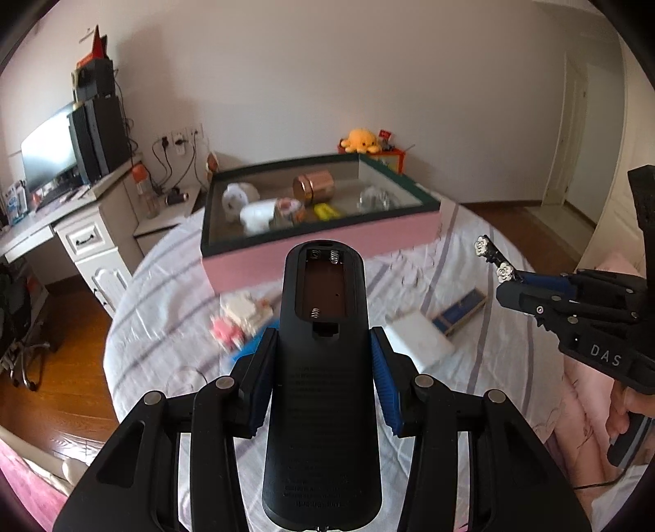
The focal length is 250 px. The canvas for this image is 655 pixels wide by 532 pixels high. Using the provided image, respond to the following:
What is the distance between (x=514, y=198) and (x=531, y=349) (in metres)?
2.70

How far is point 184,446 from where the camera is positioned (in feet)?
0.42

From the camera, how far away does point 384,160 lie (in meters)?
1.23

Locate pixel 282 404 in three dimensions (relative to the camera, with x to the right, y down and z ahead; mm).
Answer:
(-15, 51, 85)

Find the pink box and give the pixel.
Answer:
[321,231]

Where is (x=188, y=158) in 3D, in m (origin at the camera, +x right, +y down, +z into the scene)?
(-0.695, -0.579, 1.099)

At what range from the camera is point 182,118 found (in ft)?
3.15

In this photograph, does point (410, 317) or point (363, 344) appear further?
point (410, 317)

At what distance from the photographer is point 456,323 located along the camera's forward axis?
198 millimetres

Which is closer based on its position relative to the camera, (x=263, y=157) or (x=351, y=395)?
(x=351, y=395)

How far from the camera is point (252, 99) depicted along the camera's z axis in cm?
102.2

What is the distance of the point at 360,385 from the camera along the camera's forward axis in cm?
9.2

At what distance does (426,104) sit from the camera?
4.090 feet

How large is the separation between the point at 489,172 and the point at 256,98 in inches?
74.63

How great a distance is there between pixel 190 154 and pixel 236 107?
1.110 ft

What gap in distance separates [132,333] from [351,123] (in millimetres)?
1416

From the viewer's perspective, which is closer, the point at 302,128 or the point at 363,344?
the point at 363,344

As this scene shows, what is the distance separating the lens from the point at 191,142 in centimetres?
105.6
